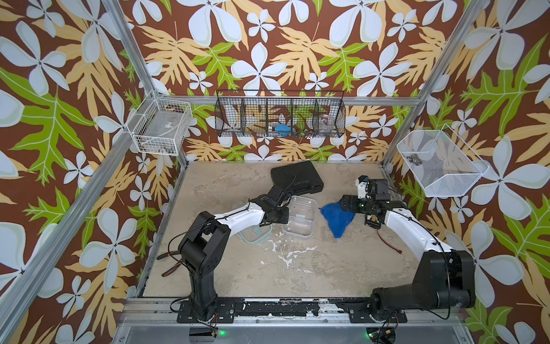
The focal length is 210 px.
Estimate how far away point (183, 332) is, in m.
0.737
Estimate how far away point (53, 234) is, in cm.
50.5
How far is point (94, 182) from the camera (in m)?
0.607
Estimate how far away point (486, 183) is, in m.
0.654
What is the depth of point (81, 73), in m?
0.596
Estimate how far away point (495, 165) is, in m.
0.629
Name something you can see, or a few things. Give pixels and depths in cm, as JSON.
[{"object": "white mesh basket", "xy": [443, 164], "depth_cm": 82.9}, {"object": "black base mounting rail", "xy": [221, 310], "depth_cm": 75.6}, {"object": "black plastic tool case", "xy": [303, 177], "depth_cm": 109.0}, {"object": "white wire basket", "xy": [161, 126], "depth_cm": 86.6}, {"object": "blue item in basket", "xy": [284, 130], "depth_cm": 95.8}]
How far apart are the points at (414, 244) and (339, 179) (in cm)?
66.3
